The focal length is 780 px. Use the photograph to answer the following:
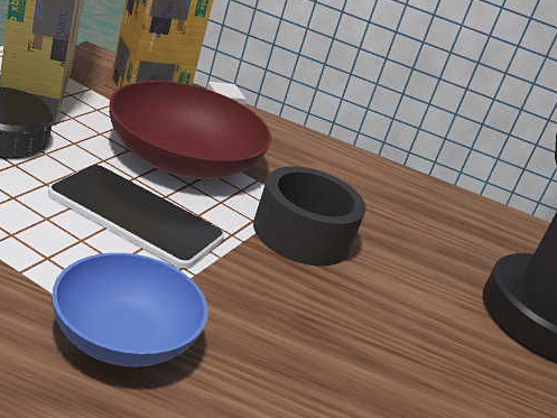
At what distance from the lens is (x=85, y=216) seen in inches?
26.87

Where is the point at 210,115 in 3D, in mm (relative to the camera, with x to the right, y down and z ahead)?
(-76, -104, 872)

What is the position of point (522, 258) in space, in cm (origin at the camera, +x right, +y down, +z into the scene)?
(24.3, 4.9, 77.1)

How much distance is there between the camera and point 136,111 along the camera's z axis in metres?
0.83

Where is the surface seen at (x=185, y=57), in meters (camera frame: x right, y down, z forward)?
(-0.106, -0.172, 0.886)

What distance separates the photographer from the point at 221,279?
0.66m

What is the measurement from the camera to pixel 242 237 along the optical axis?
0.73m

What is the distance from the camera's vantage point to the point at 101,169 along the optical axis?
74.0 centimetres

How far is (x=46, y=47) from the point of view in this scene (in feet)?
2.48

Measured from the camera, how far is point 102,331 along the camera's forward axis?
1.851 ft

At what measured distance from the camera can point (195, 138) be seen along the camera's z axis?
0.86 metres

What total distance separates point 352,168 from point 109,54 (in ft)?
1.14

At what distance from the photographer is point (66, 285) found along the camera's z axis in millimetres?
564
